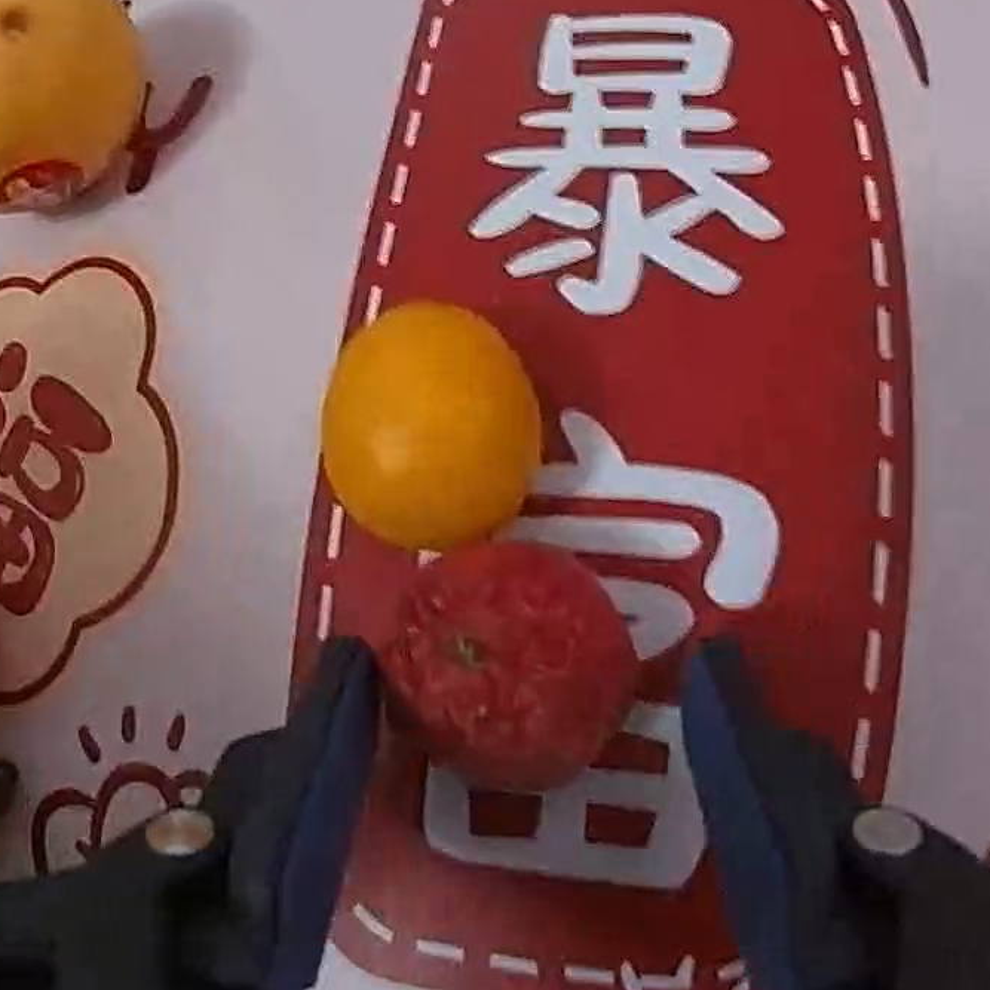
Query: Image-space vertical direction of the bright red apple relative to the orange at (429, 423): up or down?
Result: down
Query: Judging by the image, which way, down or up, should the large yellow fruit at (23, 113) go to reach the orange at (429, 423)?
Result: down
Query: Is the bright red apple too wide for fingers limited to a 7 cm opening?
Result: no
Query: The large yellow fruit at (23, 113) stays where it is. Does the bright red apple need to be moved left or right to reach it?
Result: left
Query: Where the large yellow fruit at (23, 113) is the reference, is the orange at (429, 423) right or left of it in the photo?
Result: right
